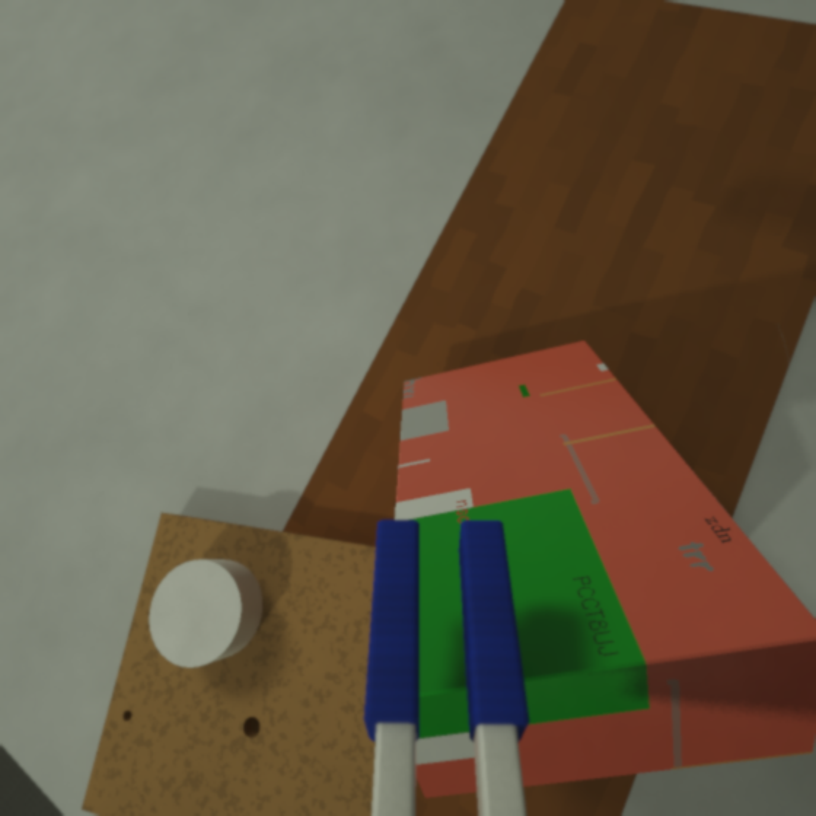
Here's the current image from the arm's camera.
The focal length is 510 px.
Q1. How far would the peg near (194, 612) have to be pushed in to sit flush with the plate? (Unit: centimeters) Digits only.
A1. 2.2

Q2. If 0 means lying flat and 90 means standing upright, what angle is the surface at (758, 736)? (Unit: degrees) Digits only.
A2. 44

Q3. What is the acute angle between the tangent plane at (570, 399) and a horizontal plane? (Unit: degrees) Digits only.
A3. 46

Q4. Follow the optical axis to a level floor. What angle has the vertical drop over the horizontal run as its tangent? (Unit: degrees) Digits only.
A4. 70

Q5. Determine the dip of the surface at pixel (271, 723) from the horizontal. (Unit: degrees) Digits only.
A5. 0

